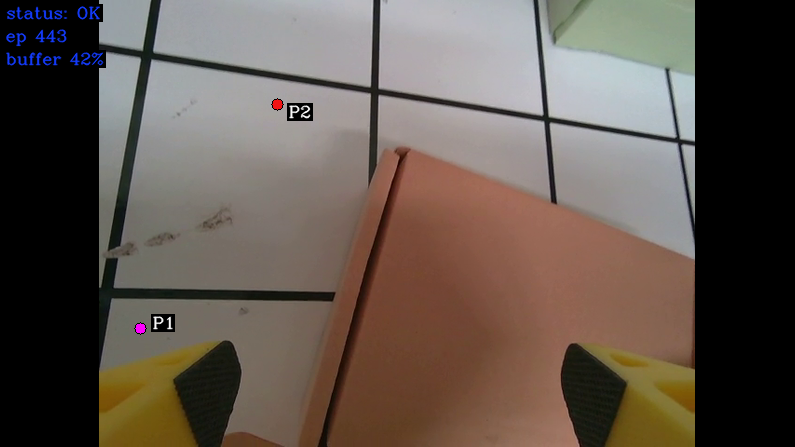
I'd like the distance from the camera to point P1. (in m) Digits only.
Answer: 0.136
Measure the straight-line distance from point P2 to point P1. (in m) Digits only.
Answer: 0.107
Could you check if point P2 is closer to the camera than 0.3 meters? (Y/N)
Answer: Y
